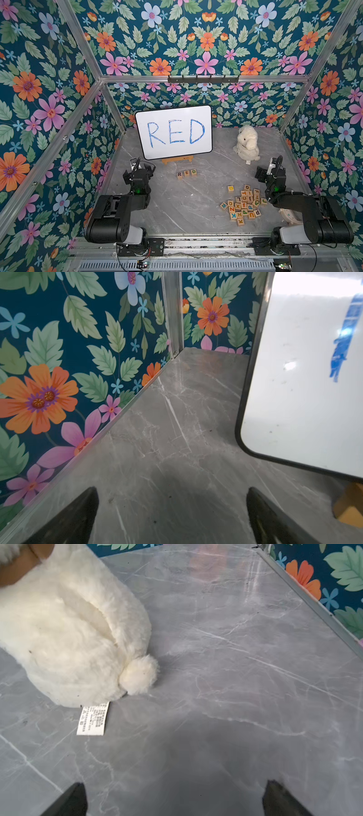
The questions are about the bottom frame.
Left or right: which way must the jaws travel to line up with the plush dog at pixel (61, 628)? left
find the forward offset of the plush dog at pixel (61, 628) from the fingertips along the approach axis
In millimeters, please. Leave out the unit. 69
